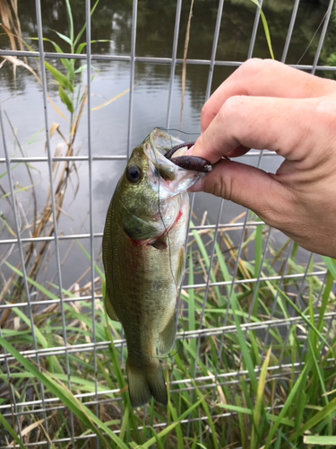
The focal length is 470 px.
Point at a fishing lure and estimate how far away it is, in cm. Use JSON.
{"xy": [189, 159], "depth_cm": 38.0}
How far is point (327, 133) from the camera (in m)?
0.367
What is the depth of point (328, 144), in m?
0.370
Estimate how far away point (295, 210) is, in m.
0.420
